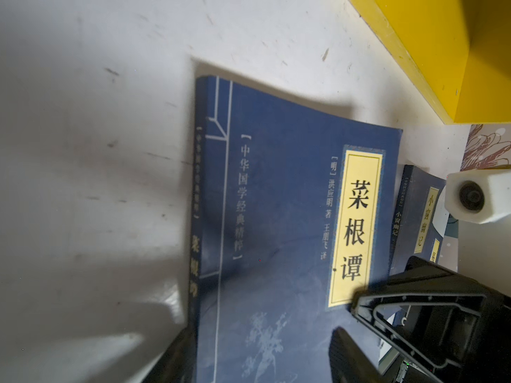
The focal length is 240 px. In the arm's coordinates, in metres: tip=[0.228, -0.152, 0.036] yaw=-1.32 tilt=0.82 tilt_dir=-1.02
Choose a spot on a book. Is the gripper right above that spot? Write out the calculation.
Book: at (295, 169)
Where the gripper would land: (235, 320)
Error right in the image ~ 0.035 m
Error up in the image ~ 0.060 m
Image right, in the arm's axes = (cos(yaw), sin(yaw)) = (cos(-1.32), sin(-1.32)) = (0.248, -0.969)
Image up, in the arm's axes = (-sin(yaw), cos(yaw)) = (0.969, 0.248)
Move = error right * image right + error up * image up = 0.035 * (0.248, -0.969) + 0.060 * (0.969, 0.248) = (0.067, -0.019) m
Target = tip + move = (0.228, -0.152) + (0.067, -0.019) = (0.295, -0.171) m
Distance to move = sqrt(0.067**2 + (-0.019)**2) = 0.070 m
Lined up (within 0.02 m)? 0.070 >= 0.02, so no
